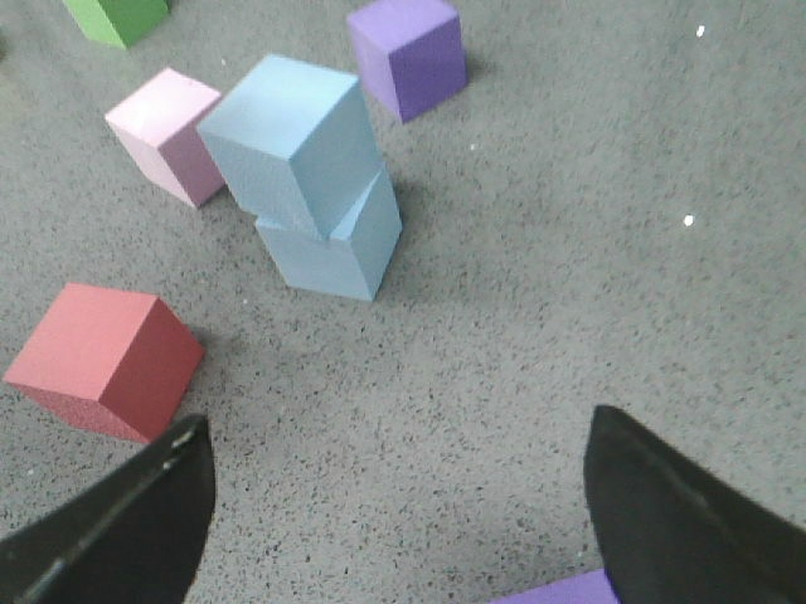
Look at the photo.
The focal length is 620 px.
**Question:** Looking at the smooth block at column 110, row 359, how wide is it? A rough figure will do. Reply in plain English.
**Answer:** The smooth block at column 110, row 359 has a width of 83 millimeters.

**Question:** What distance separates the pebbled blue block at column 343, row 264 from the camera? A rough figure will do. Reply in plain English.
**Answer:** The pebbled blue block at column 343, row 264 appears at a camera distance of 353 millimeters.

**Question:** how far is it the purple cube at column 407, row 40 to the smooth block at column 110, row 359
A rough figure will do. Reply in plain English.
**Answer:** Going straight from the purple cube at column 407, row 40 to the smooth block at column 110, row 359 covers 275 millimeters.

